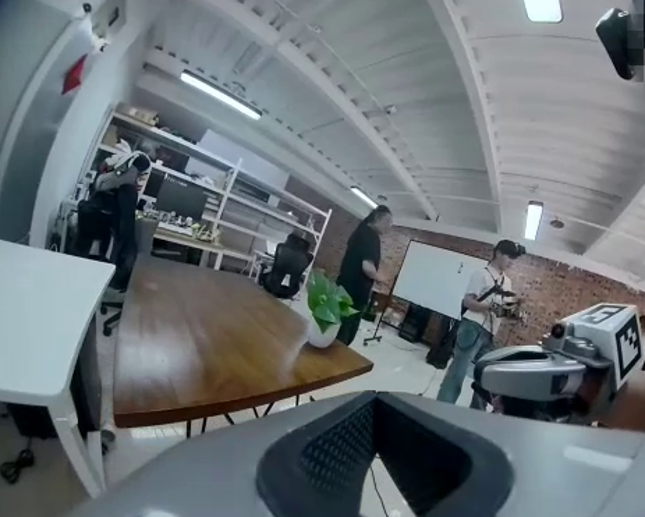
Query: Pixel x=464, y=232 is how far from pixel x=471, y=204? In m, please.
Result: 0.773 m
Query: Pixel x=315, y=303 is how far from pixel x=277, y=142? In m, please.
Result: 4.010 m
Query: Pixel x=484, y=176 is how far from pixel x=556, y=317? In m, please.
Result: 2.826 m
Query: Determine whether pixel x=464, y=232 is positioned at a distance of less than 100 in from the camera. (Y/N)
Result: N
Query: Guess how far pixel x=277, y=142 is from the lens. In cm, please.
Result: 379.2 cm
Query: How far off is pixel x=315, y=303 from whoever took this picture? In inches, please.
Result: 22.0 in
